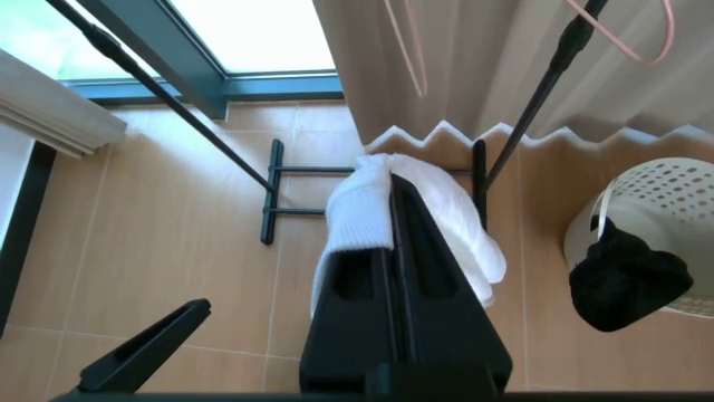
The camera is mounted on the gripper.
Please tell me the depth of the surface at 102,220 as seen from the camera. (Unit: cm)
~153.3 centimetres.

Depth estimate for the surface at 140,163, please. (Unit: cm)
~157.3 centimetres.

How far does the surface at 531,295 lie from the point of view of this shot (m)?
~1.223 metres.

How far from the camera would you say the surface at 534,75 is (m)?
~0.971 metres.

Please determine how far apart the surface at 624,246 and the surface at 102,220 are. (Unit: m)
~1.850 metres.

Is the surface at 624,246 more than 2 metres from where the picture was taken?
No.

